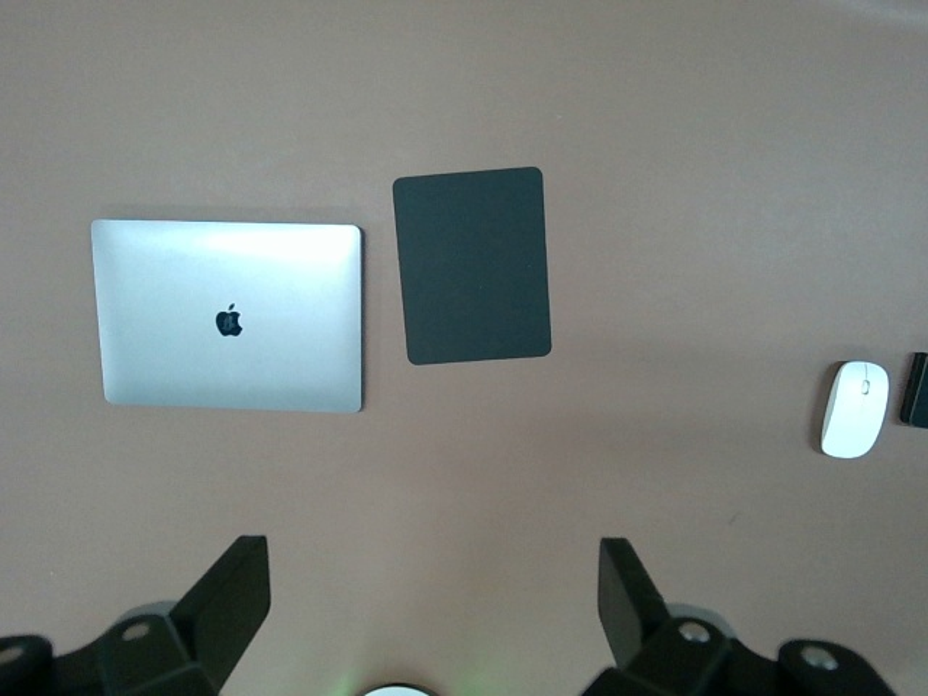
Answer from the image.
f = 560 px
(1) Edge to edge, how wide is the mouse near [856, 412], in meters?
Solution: 0.065 meters
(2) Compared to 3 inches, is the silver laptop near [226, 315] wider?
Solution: yes
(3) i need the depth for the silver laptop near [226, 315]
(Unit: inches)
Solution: 25.0 inches
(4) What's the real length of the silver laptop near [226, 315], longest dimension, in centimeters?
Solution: 30.6 centimeters
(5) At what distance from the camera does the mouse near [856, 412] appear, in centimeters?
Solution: 62.3 centimeters
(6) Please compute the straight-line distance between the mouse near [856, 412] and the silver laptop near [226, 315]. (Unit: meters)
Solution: 0.716 meters
